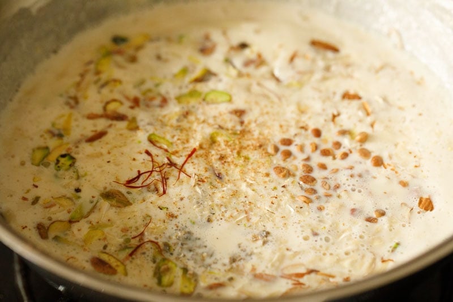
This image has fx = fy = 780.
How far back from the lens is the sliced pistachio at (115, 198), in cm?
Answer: Close to 33.4cm.
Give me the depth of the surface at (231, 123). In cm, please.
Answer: Around 36.7cm.
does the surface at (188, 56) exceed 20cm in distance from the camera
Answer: Yep
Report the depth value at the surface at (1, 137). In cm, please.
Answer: The depth is 36.0cm.
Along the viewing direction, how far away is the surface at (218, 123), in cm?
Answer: Around 36.7cm.
